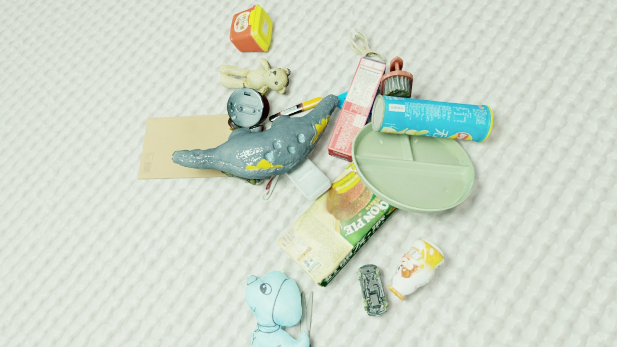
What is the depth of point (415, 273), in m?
0.74
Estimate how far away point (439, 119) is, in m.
0.79
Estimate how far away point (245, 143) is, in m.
0.82
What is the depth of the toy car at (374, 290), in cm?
78.3
